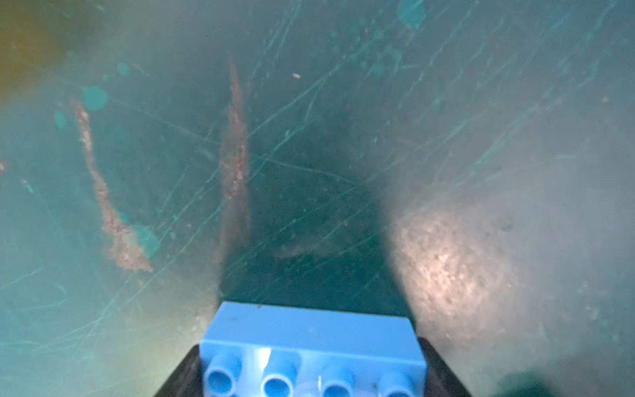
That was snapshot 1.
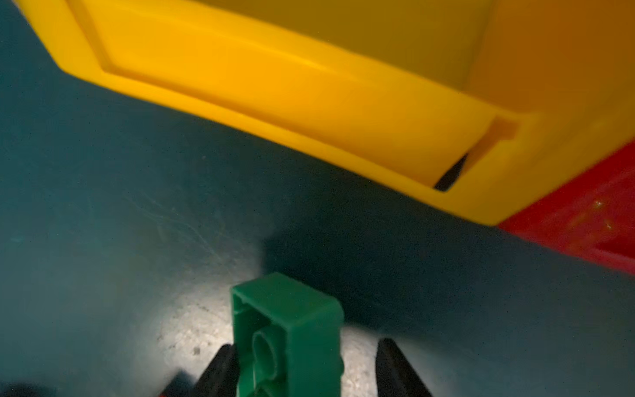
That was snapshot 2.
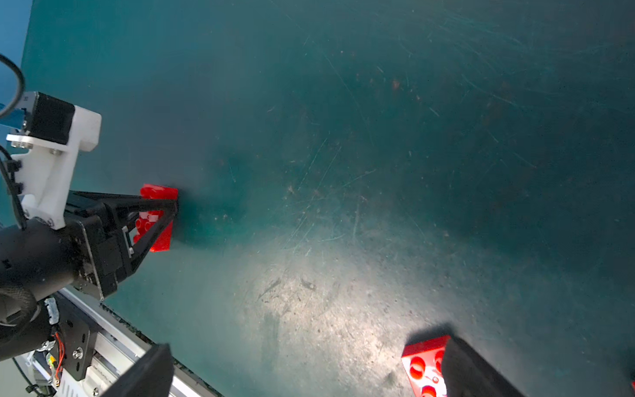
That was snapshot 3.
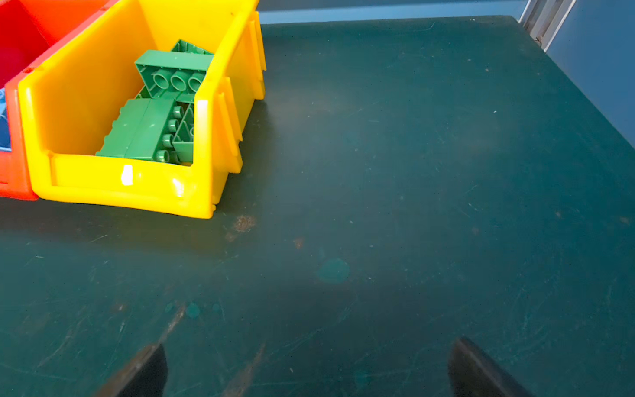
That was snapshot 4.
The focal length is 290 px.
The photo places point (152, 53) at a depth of 22.6 centimetres.
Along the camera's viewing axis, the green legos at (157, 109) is 21.8 centimetres out.
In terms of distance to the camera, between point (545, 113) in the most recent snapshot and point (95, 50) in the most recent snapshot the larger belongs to point (545, 113) in the most recent snapshot.
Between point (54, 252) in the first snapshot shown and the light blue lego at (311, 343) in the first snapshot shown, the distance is 9.7 centimetres.
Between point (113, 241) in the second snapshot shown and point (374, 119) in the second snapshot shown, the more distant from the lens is point (113, 241) in the second snapshot shown.
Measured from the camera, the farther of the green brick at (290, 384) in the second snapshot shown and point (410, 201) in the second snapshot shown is point (410, 201) in the second snapshot shown.
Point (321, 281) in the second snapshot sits 11.3 centimetres from the camera.
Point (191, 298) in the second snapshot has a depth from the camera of 11.5 centimetres.
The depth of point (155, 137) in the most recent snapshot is 20.0 centimetres.
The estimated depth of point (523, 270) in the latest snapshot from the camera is 18.8 centimetres.
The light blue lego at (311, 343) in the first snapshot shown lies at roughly 8.5 centimetres from the camera.
